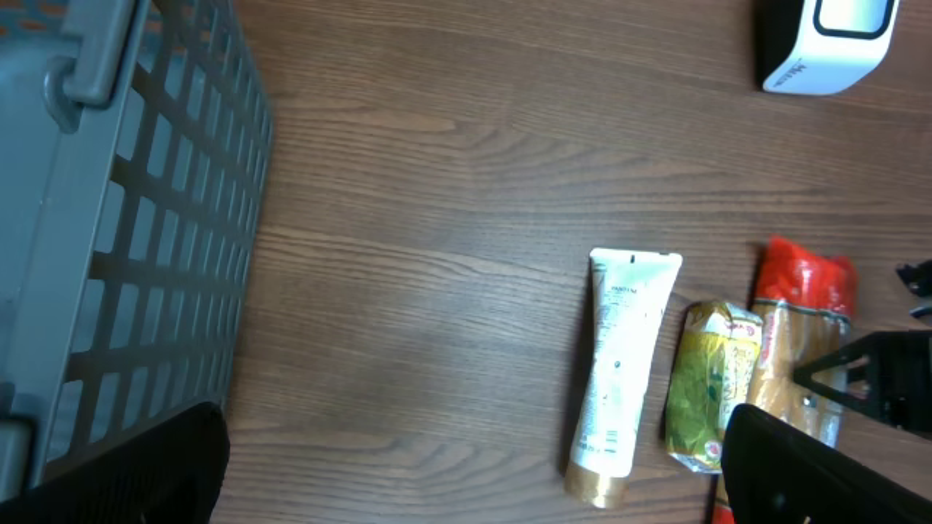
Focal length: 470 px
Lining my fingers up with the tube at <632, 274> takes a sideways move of 13.8 centimetres to the right.
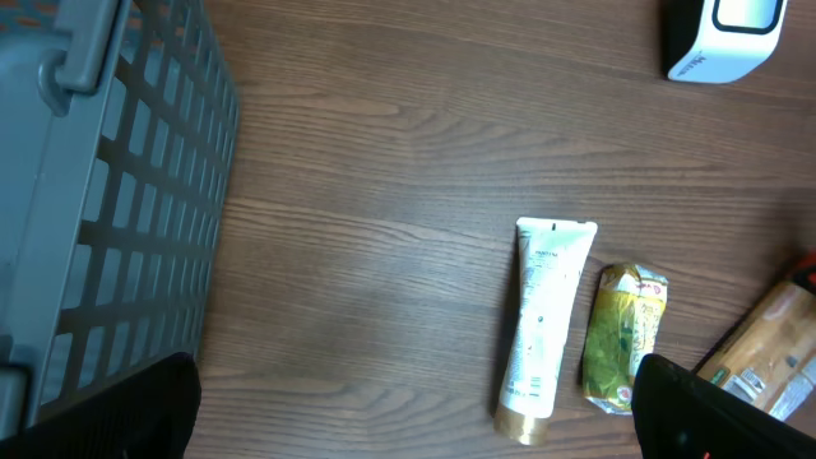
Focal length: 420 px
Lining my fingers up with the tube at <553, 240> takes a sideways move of 13.8 centimetres to the right.
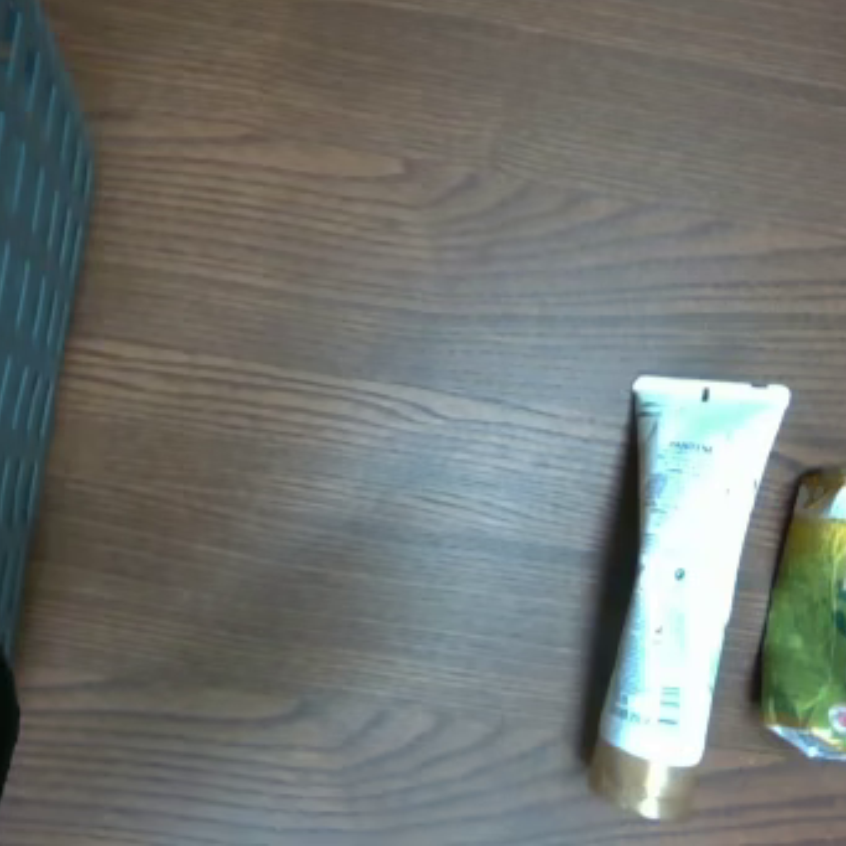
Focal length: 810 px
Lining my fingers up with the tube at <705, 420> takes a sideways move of 13.8 centimetres to the right.
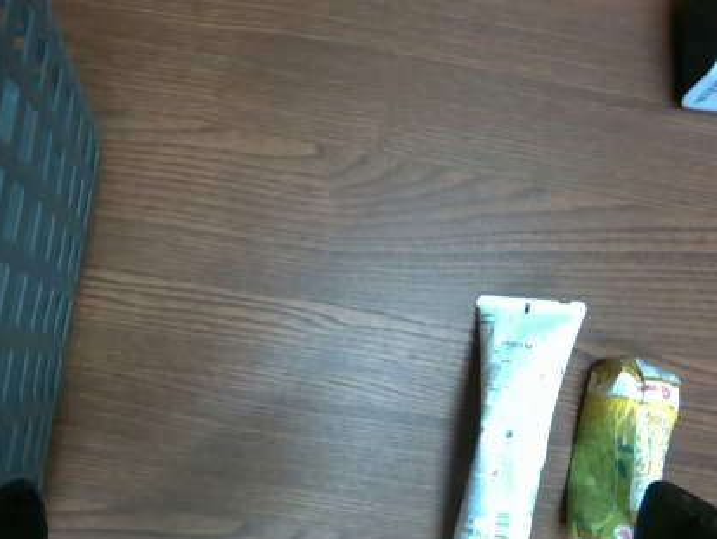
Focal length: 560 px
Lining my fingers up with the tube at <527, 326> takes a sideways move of 13.9 centimetres to the right.
